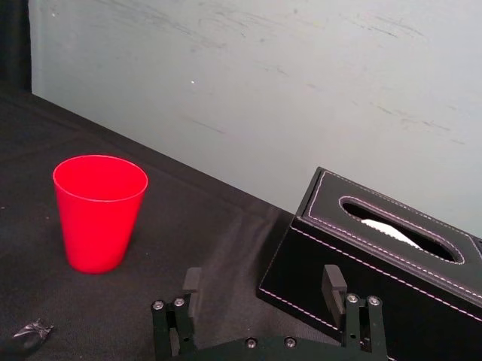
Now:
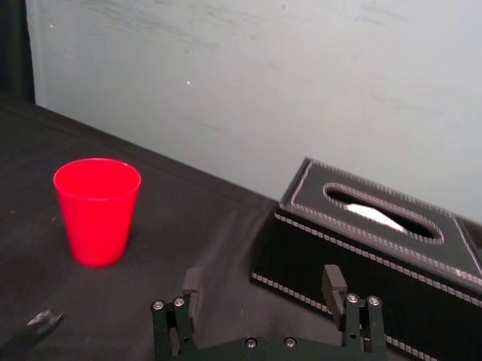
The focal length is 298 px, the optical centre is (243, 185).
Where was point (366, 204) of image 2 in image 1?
[382, 221]
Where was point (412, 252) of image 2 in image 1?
[435, 275]
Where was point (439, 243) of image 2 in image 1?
[457, 265]
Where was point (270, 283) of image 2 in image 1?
[279, 300]
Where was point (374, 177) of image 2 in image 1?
[376, 190]
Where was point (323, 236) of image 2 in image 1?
[340, 252]
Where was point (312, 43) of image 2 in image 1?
[323, 50]
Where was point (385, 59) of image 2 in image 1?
[395, 71]
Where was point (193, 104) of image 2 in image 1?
[196, 105]
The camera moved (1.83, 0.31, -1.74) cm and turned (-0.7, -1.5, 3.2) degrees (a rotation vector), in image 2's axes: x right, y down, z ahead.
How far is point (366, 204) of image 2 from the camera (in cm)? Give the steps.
In image 1: (382, 221)
Lens distortion: small
Corrected for the turn = (382, 221) rotated by (0.7, 1.5, -3.2) degrees = (393, 210)
Disparity in x = 393 − 366 = 27 px
Pixels from centre = 393 − 243 = 150 px
Depth = (focal length × move right − pixels from centre × move ahead) / disparity = (298 × 1.83 − 150 × (-1.74)) / 27 = (545.34 − (-261)) / 27 = 806.34 / 27 = 29.9 cm
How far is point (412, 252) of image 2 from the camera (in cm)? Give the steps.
In image 1: (435, 275)
Lens distortion: small
Corrected for the turn = (435, 275) rotated by (0.7, 1.5, -3.2) degrees = (450, 261)
Disparity in x = 450 − 412 = 38 px
Pixels from centre = 450 − 243 = 207 px
Depth = (focal length × move right − pixels from centre × move ahead) / disparity = (298 × 1.83 − 207 × (-1.74)) / 38 = (545.34 − (-360.18)) / 38 = 905.52 / 38 = 23.8 cm
